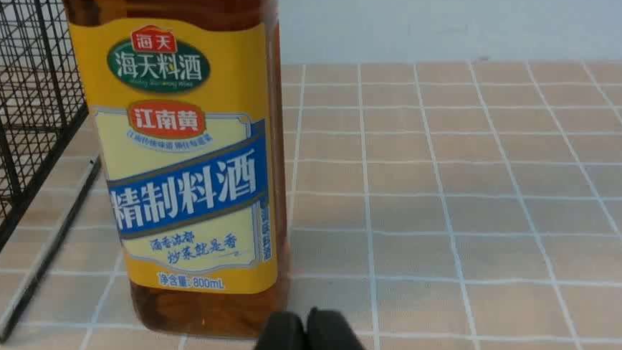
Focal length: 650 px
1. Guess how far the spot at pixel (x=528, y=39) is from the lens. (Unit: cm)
60.2 cm
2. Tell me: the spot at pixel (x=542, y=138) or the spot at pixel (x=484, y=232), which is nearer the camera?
The spot at pixel (x=484, y=232)
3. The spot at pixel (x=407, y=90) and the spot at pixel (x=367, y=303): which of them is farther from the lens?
The spot at pixel (x=407, y=90)
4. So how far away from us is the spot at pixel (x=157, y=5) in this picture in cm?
22.7 cm
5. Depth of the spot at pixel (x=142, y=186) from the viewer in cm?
27.4 cm
